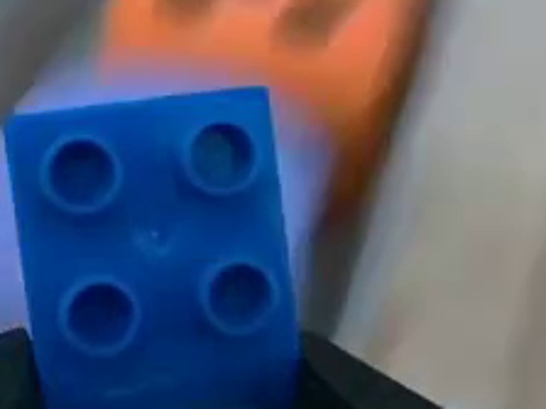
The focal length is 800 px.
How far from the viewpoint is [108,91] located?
19.4 cm

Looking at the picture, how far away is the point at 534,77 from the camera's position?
12.78 inches

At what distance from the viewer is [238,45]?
20.7 cm

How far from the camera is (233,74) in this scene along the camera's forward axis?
0.20 meters

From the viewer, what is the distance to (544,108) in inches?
12.48

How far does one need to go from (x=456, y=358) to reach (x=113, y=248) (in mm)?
187

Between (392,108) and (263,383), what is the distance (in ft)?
0.45

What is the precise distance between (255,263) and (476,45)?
257mm

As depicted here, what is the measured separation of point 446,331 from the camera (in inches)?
10.35

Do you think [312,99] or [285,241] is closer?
[285,241]

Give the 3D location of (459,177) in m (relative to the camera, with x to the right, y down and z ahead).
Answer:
(0.061, -0.009, 0.296)

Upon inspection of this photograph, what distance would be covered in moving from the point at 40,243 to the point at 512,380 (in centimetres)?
20.0

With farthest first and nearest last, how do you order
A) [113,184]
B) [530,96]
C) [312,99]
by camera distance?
[530,96], [312,99], [113,184]

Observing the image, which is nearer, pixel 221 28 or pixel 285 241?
pixel 285 241

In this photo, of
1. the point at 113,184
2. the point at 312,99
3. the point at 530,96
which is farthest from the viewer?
the point at 530,96

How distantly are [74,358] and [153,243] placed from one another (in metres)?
0.02

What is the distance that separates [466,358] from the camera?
0.26 m

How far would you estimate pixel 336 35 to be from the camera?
0.21 metres

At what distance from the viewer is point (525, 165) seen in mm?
302

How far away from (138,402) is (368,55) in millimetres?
139

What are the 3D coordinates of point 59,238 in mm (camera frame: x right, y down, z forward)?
(-25, 4, 89)

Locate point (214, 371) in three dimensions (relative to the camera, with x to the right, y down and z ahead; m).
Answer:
(-0.007, 0.019, 0.093)
